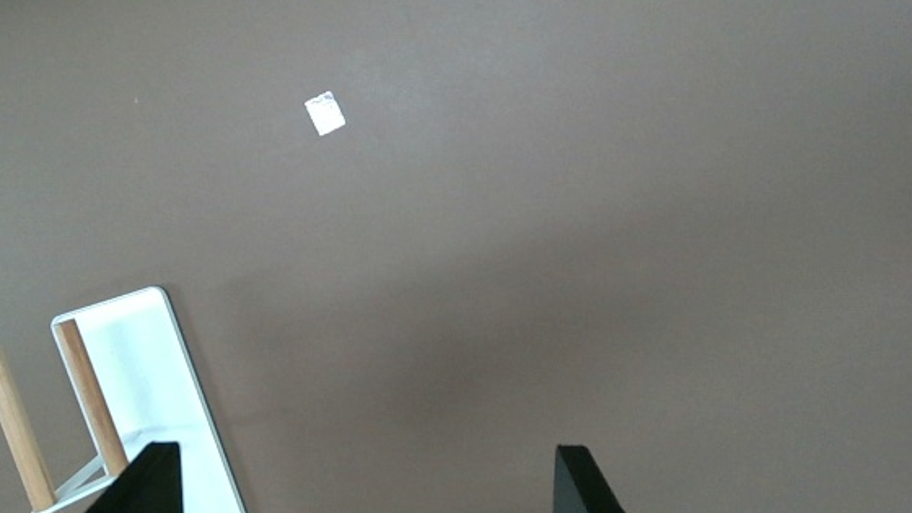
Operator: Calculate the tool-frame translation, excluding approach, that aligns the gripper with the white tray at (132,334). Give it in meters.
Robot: Left by 0.230 meters and down by 0.071 meters
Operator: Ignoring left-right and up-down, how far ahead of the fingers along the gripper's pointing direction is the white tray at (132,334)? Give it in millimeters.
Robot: 373 millimeters
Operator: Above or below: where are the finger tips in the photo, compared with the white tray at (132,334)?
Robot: Below
